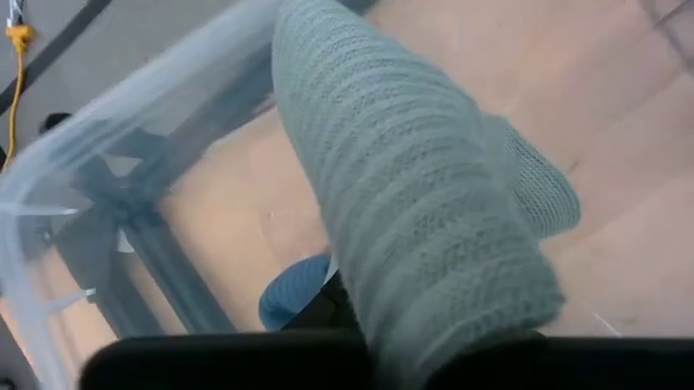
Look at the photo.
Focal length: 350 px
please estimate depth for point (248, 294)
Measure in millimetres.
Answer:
about 267 mm
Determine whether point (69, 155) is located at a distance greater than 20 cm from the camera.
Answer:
no
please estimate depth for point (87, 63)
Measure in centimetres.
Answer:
about 129.5 cm
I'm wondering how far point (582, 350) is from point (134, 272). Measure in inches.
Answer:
about 12.2 in
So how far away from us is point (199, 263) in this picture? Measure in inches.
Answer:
about 10.9 in
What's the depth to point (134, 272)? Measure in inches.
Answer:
about 10.8 in
